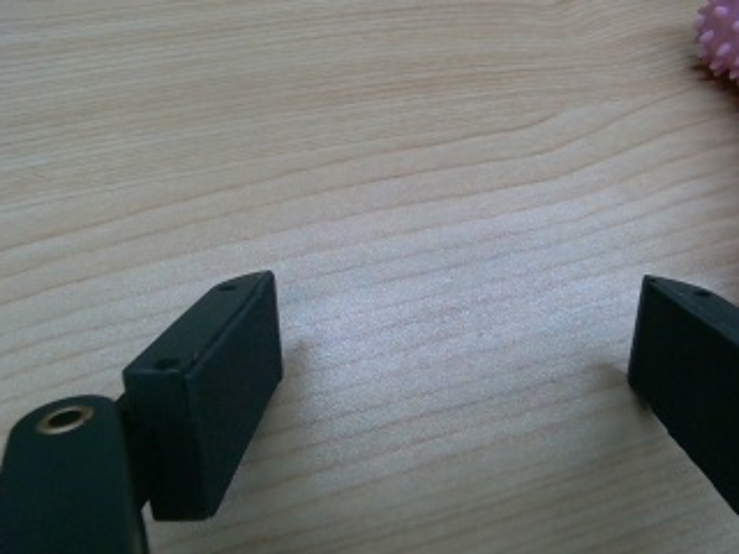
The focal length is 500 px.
**So how far away from us is pixel (384, 49) in this picture (inches)? Reply in plain English.**
It's roughly 6.1 inches from the lens.

**please estimate depth for pixel (650, 197)
Report lengths in inches. Reply in plain English.**
4.9 inches or so.

**How far does pixel (77, 88) lie from the point of view of this shot (inches)? Reply in plain English.**
Estimated at 6.1 inches.

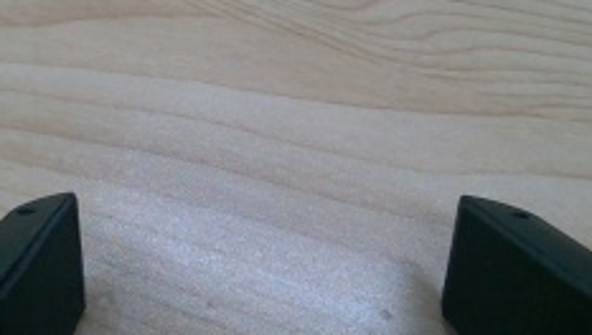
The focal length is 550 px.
**So how far away from us is pixel (529, 282) in this picture (inches)? Reply in plain English.**
It's roughly 3.0 inches from the lens.

**please estimate depth for pixel (550, 234)
Report lengths in inches. Reply in plain English.**
3.2 inches or so.

**How far does pixel (47, 79) lie from the point of view of this shot (inches)? Reply in plain English.**
Estimated at 4.9 inches.

